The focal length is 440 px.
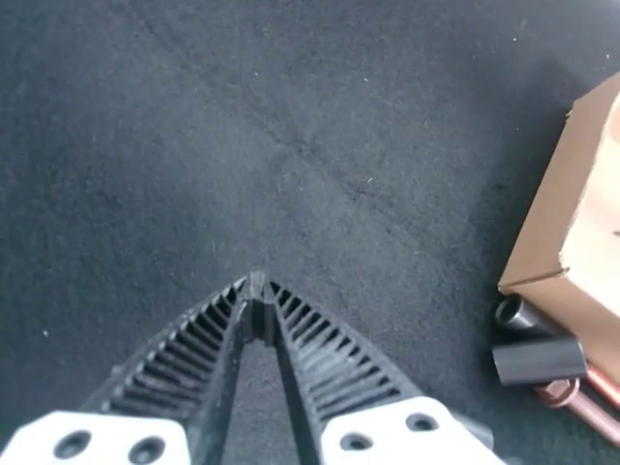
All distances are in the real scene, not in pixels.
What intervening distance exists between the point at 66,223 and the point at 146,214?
0.119 ft

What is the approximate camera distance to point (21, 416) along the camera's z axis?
0.595 feet

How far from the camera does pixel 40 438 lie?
0.227 ft

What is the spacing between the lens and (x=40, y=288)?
199 mm

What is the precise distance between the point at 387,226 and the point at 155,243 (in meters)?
0.128

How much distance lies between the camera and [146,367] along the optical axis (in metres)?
0.091

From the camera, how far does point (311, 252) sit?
0.786 ft

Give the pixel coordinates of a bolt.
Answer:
(581, 401)

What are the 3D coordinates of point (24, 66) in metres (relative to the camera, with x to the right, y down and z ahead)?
(-0.151, -0.087, 0.231)

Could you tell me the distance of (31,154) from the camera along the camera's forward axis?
0.713 feet

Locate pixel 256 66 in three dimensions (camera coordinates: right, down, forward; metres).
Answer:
(-0.032, -0.099, 0.264)

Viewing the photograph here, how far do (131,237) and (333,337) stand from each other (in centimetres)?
14.8

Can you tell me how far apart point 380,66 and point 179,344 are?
0.247m

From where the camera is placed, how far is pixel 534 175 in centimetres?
30.2

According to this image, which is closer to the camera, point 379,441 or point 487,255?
point 379,441

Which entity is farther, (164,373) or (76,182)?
(76,182)

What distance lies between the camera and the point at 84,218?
0.702ft
